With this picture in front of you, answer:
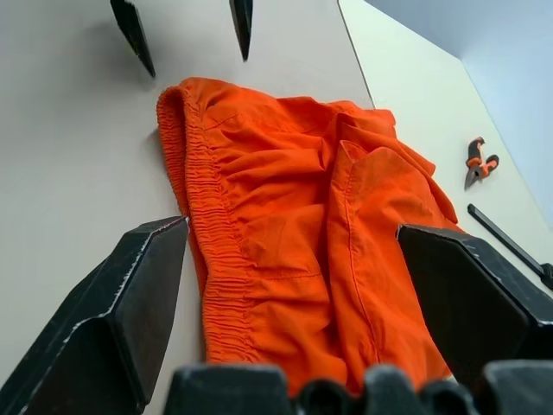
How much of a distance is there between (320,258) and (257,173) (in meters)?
0.075

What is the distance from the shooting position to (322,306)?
0.224 metres

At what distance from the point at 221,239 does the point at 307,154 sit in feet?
0.329

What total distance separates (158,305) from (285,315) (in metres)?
0.141

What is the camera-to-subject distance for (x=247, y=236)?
224 millimetres

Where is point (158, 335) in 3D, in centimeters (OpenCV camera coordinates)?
(-2.5, 2.8, 7.4)

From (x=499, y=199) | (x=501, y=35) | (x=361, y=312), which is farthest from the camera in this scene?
(x=501, y=35)

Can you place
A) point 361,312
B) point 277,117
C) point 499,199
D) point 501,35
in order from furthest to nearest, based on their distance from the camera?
point 501,35 > point 499,199 > point 277,117 > point 361,312

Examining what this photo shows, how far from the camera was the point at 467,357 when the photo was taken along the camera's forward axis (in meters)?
0.072

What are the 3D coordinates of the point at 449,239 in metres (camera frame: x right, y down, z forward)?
(0.039, 0.007, 0.076)

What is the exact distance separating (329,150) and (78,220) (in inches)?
7.22

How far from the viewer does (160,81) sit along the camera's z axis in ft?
0.914

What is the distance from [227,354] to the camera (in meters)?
0.183

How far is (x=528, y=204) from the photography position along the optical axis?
580mm

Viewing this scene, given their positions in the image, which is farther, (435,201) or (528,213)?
(528,213)

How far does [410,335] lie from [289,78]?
28.1cm

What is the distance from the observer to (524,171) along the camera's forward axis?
62.1cm

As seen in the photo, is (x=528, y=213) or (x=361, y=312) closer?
(x=361, y=312)

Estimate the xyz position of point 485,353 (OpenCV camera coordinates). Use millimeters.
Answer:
(41, 29, 66)

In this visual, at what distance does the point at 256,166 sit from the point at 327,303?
10.7cm

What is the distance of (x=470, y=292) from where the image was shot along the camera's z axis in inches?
2.74

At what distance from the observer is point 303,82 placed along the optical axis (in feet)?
1.271

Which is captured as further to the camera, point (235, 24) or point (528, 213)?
point (528, 213)
